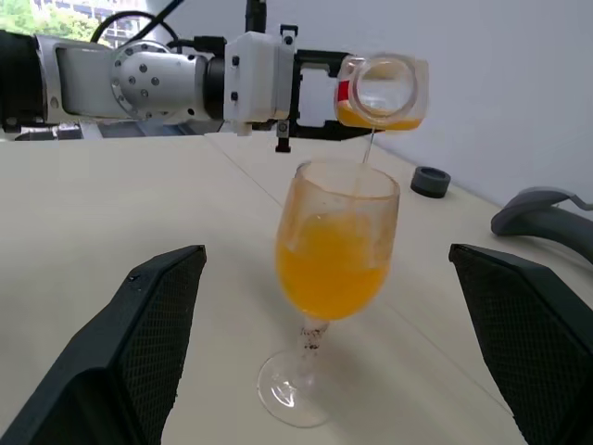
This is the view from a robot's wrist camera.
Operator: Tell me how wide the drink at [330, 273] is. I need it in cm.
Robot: 5.9 centimetres
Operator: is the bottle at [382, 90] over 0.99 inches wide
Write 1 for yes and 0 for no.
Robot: 1
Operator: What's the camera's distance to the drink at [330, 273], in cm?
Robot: 19.8 centimetres
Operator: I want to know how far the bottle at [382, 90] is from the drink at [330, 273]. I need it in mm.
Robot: 114 millimetres
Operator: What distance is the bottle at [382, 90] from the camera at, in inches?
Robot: 8.6 inches
